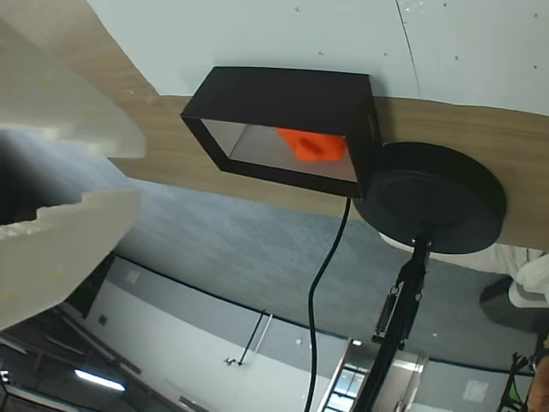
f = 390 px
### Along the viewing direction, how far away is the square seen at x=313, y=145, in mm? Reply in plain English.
It's 325 millimeters away.

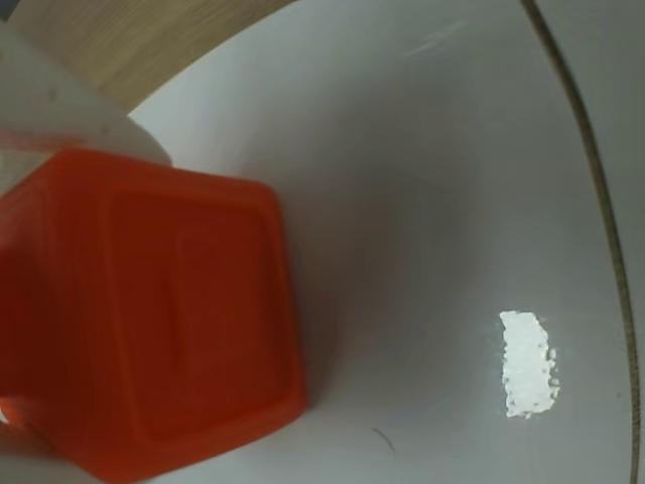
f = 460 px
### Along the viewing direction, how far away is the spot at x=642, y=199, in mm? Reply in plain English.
It's 83 millimeters away.

